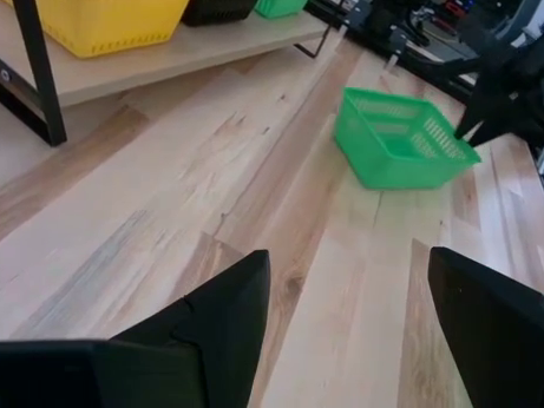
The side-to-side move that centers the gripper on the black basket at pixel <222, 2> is 10.2 centimetres to the left.
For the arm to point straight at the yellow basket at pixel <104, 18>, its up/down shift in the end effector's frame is 8.4 centimetres up.
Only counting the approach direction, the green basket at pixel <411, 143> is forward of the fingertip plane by 41.0 centimetres.
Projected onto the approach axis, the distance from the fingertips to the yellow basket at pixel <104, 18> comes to 19.0 centimetres.
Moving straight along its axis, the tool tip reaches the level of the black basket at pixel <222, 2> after 32.3 centimetres.
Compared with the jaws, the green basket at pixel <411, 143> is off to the right.
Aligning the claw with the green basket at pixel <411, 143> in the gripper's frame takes 11.8 centimetres to the right and 4.8 centimetres down.
